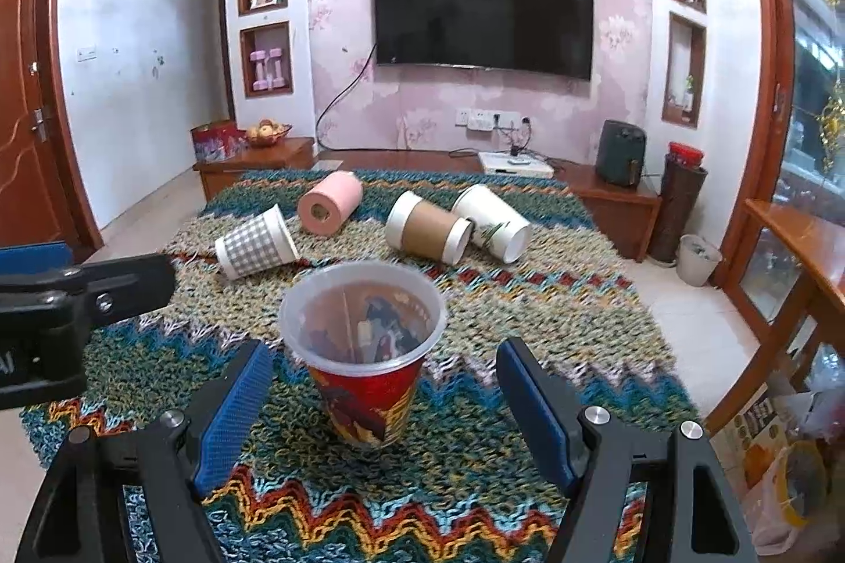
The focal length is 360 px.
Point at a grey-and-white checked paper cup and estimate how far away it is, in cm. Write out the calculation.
Location: (258, 244)
Endpoints: (243, 223), (264, 270)
Apparent span = sqrt((264 - 243)^2 + (270 - 223)^2) = 51 px
Real span ≈ 5.8 cm
Distance = focal length * real span / apparent span = 360 * 5.8 / 51 = 40.9 cm
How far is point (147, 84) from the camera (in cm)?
201.5
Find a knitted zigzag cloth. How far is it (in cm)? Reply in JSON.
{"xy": [453, 507], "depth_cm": 18.3}
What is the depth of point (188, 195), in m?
2.33
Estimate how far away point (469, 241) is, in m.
0.45
